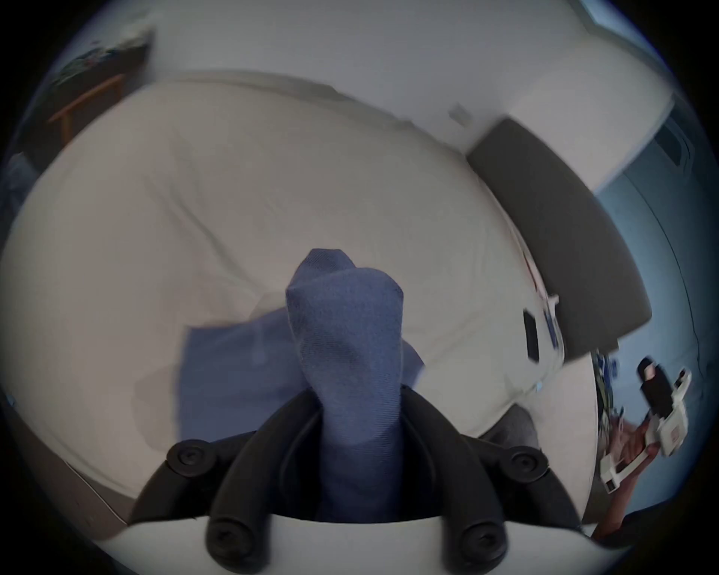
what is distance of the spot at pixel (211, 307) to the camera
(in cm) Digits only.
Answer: 19.3
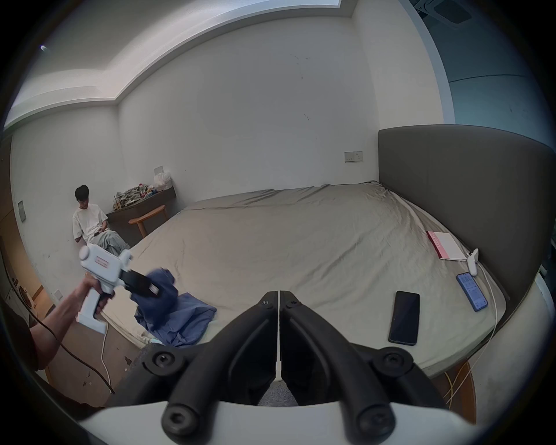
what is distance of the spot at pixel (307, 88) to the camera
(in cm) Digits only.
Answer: 112.8
